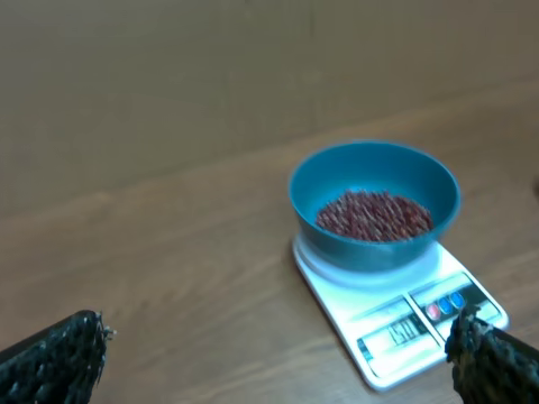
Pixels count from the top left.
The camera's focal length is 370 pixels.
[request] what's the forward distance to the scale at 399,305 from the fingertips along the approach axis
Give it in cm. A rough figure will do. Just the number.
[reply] 21
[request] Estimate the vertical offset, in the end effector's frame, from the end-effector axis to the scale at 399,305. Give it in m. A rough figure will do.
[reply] down 0.18
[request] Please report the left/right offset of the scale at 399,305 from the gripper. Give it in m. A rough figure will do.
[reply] right 0.12
